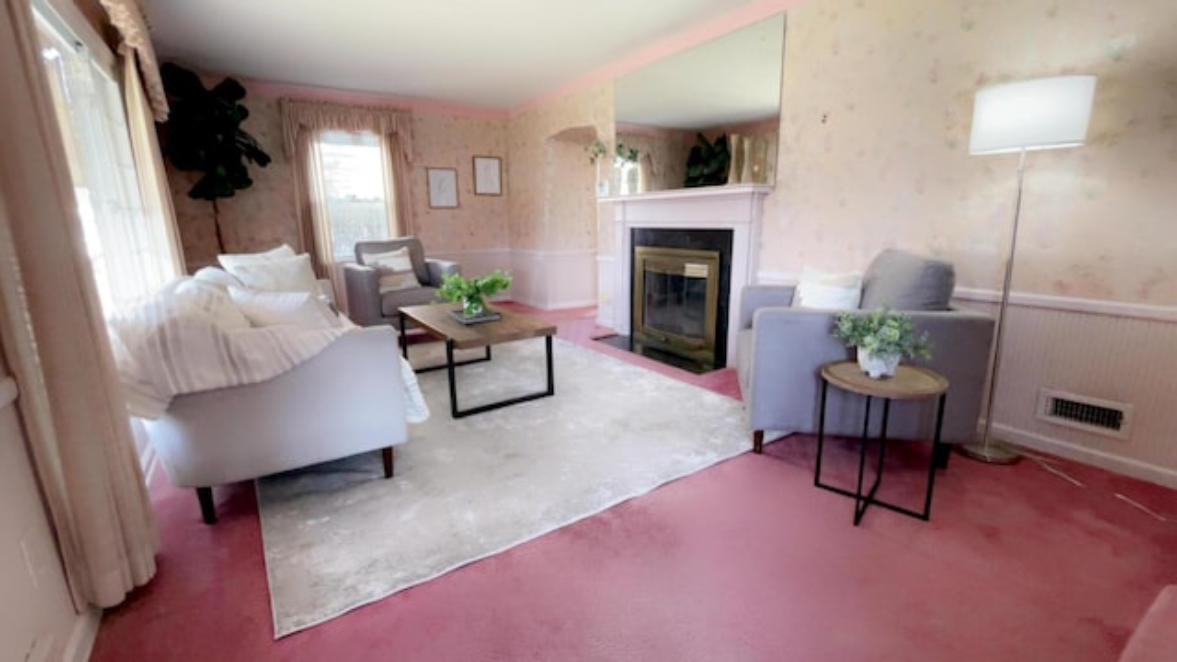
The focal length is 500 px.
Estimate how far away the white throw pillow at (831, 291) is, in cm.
260.2
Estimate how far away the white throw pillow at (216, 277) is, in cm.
265.4
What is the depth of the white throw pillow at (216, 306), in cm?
185.4
